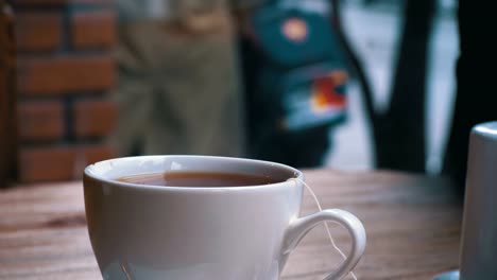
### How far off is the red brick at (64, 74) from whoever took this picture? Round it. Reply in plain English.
Looking through the camera, the red brick at (64, 74) is about 2.1 m away.

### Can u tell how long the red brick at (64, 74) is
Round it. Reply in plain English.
The physical length of the red brick at (64, 74) comes to roughly 0.2 m.

